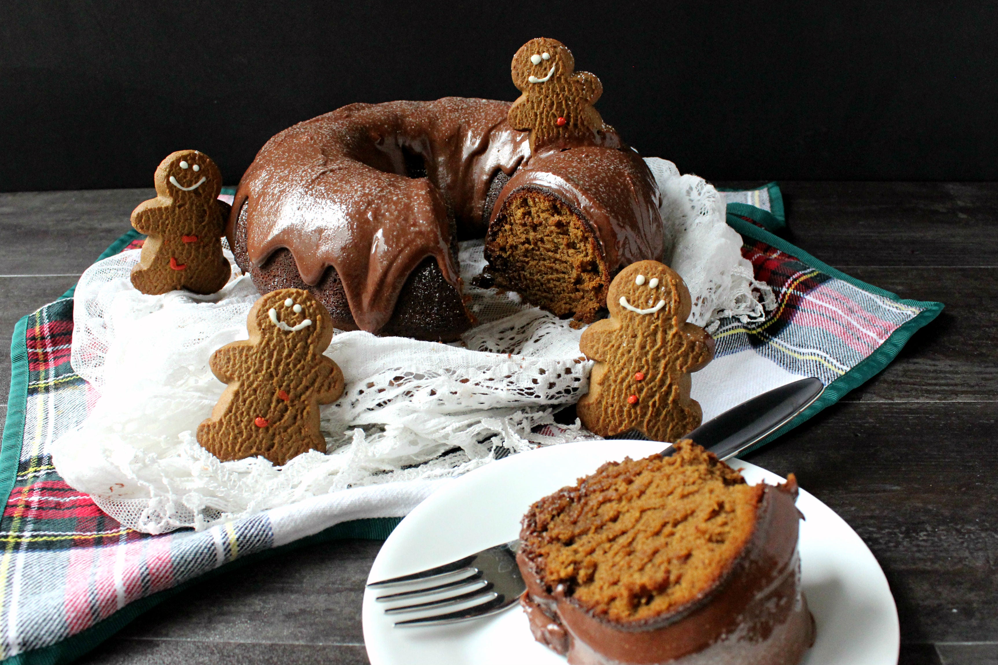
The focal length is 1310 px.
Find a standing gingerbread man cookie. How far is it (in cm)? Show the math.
Location: (645, 357)
Edges: (637, 428), (655, 261)
Apparent span = √((655 − 637)² + (428 − 261)²) = 168 px
True span ≈ 7.5 cm
Distance = focal length × true span ÷ apparent span = 1310 × 7.5 ÷ 168 = 58.5 cm
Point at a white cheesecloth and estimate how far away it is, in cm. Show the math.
Location: (377, 397)
Edges: (53, 452), (771, 298)
Apparent span = √((771 − 53)² + (452 − 298)²) = 734 px
True span ≈ 33.3 cm
Distance = focal length × true span ÷ apparent span = 1310 × 33.3 ÷ 734 = 59.4 cm
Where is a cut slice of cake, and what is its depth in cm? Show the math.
Location: (667, 566)
Edges: (517, 558), (798, 574)
Apparent span = √((798 − 517)² + (574 − 558)²) = 281 px
True span ≈ 9.2 cm
Distance = focal length × true span ÷ apparent span = 1310 × 9.2 ÷ 281 = 42.9 cm
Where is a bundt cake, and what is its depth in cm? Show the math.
Location: (433, 199)
Edges: (230, 220), (655, 205)
Apparent span = √((655 − 230)² + (220 − 205)²) = 425 px
True span ≈ 21.5 cm
Distance = focal length × true span ÷ apparent span = 1310 × 21.5 ÷ 425 = 66.3 cm
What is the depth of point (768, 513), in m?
0.42
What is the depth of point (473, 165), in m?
0.74
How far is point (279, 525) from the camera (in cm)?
51.8
